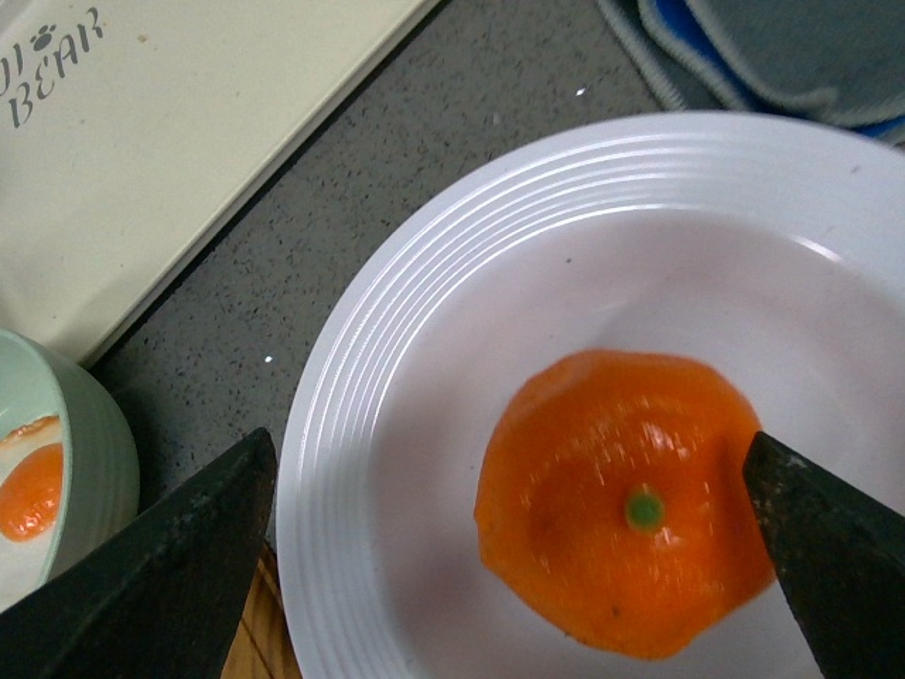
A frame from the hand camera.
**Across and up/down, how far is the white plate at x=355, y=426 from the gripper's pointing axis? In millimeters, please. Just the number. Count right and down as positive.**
(-42, 49)

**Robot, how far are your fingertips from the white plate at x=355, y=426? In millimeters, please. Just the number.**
95

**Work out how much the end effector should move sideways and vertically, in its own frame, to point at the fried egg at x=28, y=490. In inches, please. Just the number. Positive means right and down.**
(-7.2, 3.9)

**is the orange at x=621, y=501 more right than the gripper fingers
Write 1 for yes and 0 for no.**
1

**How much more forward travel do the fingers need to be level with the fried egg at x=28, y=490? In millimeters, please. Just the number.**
91

